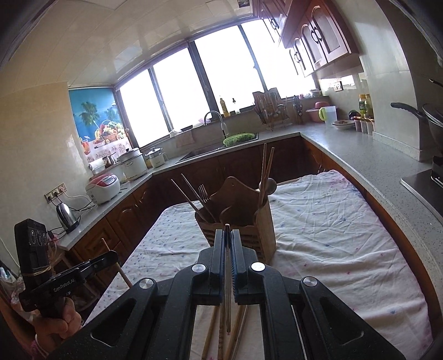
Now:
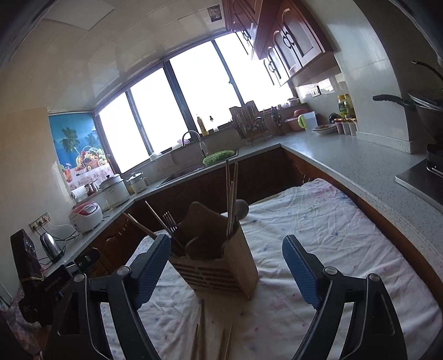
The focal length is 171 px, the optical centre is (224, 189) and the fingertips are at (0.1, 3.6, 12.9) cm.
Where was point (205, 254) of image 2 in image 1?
[237, 221]
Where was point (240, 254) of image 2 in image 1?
[266, 224]
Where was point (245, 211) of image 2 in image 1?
[273, 189]
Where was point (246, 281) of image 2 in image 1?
[267, 249]
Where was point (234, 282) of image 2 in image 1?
[258, 248]
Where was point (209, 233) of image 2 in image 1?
[240, 204]
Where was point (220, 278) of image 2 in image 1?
[246, 244]
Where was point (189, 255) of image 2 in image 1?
[223, 222]
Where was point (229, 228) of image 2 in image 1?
[260, 200]
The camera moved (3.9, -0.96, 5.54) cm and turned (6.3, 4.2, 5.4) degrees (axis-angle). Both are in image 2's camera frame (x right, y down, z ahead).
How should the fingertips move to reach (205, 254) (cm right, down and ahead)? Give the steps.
Match in image 1: (237, 221)
Lens distortion: small
Without the rotation = (237, 221) rotated by (-6.3, -4.2, -5.4) degrees = (229, 240)
Shift in x = 229 - 205 = 24 px
Pixels from centre = 229 - 224 = 5 px
Depth = (focal length * move right - pixels from centre * move ahead) / shift = (171 * 3.9 - 5 * 5.54) / 24 = (666.9 - 27.7) / 24 = 639.2 / 24 = 26.6 cm
Right of the camera ~ -3.2 cm
Down from the camera ~ 10.6 cm
Offset = (right, down, depth) - fingertips = (-3.2, 10.6, 26.6) - (0.1, 3.6, 12.9) = (-3.3, 7.0, 13.7) cm
Between the fingers? no
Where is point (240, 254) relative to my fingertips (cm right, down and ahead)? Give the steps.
Match in image 1: (266, 224)
Lens distortion: small
Without the rotation = (266, 224) rotated by (-6.3, -4.2, -5.4) degrees = (258, 240)
Shift in x = 258 - 240 = 18 px
Pixels from centre = 258 - 224 = 34 px
Depth = (focal length * move right - pixels from centre * move ahead) / shift = (171 * 3.9 - 34 * 5.54) / 18 = (666.9 - 188.36) / 18 = 478.54 / 18 = 26.6 cm
Right of the camera ~ 2.6 cm
Down from the camera ~ 10.5 cm
Offset = (right, down, depth) - fingertips = (2.6, 10.5, 26.6) - (0.1, 3.6, 12.9) = (2.5, 6.9, 13.7) cm
Between the fingers? no
